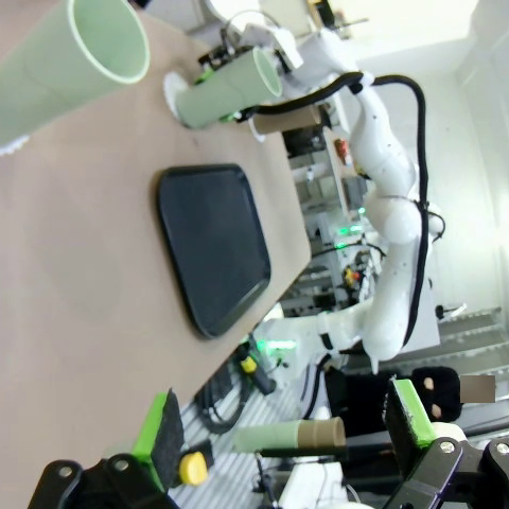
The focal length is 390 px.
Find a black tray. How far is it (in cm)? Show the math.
Pixel: (205, 202)
Edge pixels: (194, 166), (238, 319)
Span in the image = √((238 − 194)² + (319 − 166)²) = 159 px
Physical span ≈ 26.5 cm
Depth = focal length × physical span / span in the image = 390 × 26.5 / 159 = 65.0 cm
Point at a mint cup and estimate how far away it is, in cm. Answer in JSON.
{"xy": [84, 52], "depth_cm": 20.0}
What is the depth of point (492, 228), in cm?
425.4
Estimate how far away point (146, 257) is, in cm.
47.6
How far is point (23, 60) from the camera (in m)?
0.210
